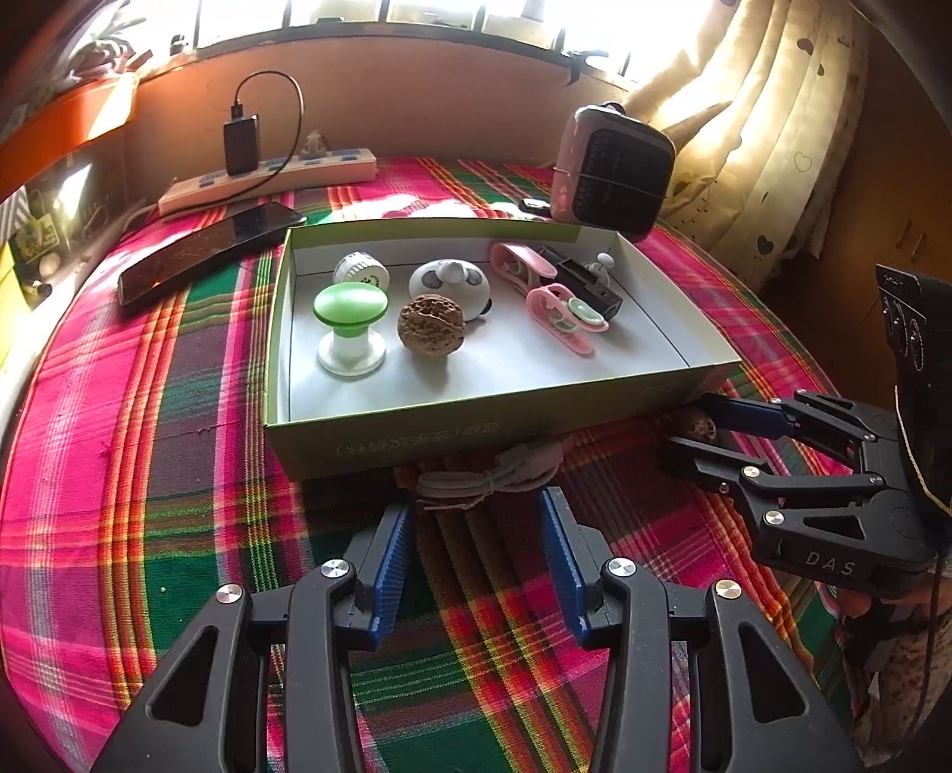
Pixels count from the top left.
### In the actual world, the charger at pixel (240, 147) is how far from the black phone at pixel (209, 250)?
Approx. 18.1 cm

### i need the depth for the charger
Approx. 25.6 cm

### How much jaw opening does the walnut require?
Approx. 3.1 cm

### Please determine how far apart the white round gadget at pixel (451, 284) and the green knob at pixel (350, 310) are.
Approx. 6.6 cm

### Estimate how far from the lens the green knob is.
Approx. 14.2 cm

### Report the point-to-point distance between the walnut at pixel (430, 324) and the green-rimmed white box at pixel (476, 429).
Approx. 5.5 cm

